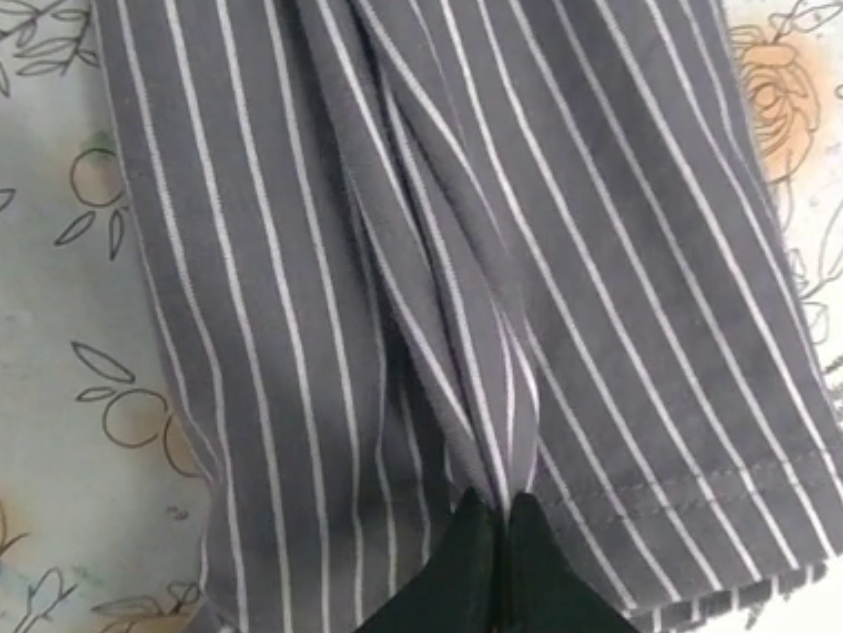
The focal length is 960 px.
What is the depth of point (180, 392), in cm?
14.6
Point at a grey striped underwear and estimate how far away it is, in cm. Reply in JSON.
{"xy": [473, 305], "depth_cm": 14.6}
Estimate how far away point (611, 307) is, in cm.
15.5
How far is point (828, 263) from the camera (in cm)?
18.9
